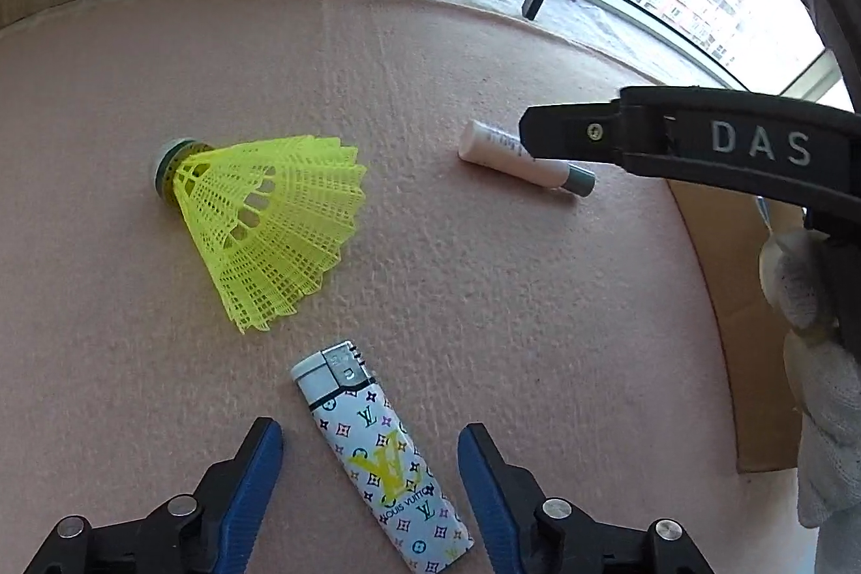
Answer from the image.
For a 0.01 meters opening, is the white patterned lighter narrow enough? Answer: no
Say the depth of the white patterned lighter. [metres] Answer: around 0.117 meters
What's the z-distance of the yellow plastic shuttlecock from the camera, in metres? Answer: around 0.140 meters
